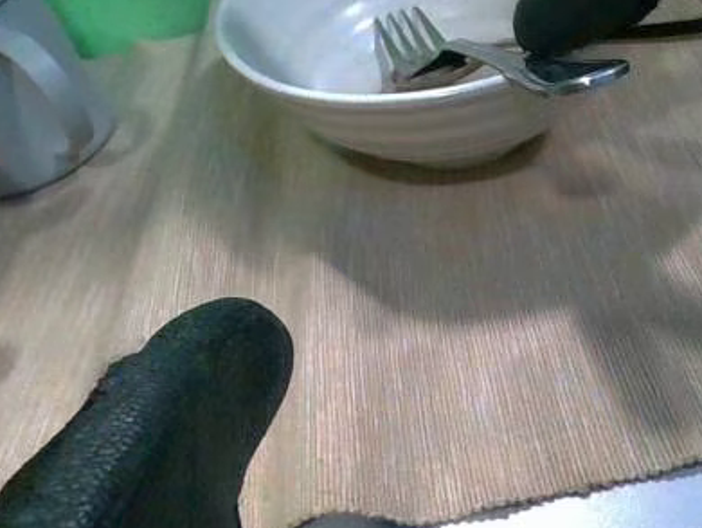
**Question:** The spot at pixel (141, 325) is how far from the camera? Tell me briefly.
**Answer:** Roughly 25.7 centimetres from the viewpoint.

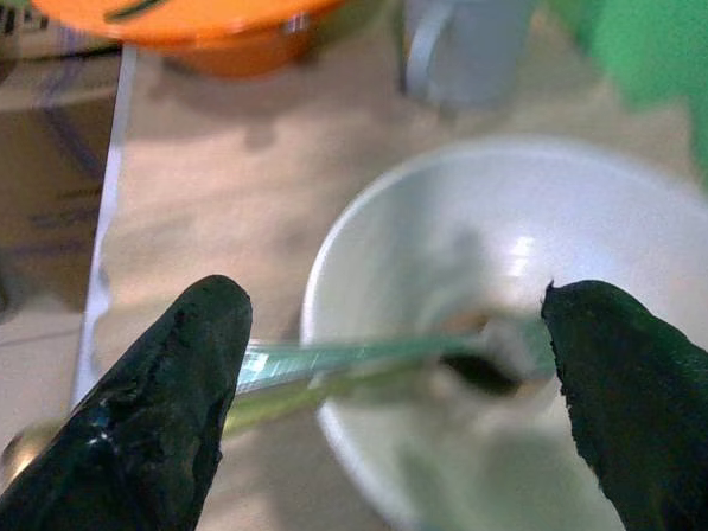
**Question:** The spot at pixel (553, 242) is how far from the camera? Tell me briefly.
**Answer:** Roughly 19.6 centimetres from the viewpoint.

